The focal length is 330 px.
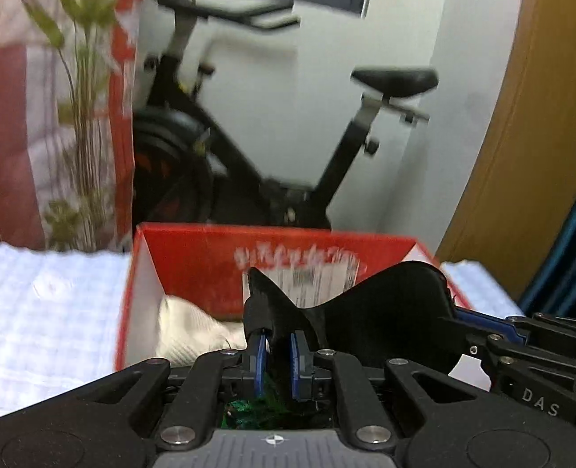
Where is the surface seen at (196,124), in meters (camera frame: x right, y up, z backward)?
(-0.266, 0.326, -0.921)

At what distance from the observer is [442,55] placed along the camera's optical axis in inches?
36.60

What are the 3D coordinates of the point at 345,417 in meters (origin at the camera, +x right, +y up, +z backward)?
(0.013, -0.040, -0.065)

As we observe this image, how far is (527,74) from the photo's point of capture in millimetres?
480

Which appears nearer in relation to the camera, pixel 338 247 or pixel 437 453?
pixel 437 453

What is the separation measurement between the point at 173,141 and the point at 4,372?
80.9 cm

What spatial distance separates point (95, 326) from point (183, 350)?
17.0cm

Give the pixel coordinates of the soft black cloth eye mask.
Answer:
(376, 309)

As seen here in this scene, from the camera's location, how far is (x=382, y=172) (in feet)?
4.098

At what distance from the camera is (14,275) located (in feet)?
1.126

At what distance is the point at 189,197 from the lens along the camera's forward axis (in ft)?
3.376

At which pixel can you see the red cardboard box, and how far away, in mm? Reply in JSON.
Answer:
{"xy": [194, 251], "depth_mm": 305}

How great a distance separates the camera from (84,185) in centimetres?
66.5

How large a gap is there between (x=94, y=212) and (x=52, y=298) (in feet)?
1.489

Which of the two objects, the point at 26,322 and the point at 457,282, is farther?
the point at 457,282

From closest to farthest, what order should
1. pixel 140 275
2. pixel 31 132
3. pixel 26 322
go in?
pixel 140 275 → pixel 26 322 → pixel 31 132

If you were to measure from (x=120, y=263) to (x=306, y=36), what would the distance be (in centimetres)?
99.3

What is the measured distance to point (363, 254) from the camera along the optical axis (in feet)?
1.173

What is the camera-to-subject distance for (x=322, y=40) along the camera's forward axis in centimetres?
102.1
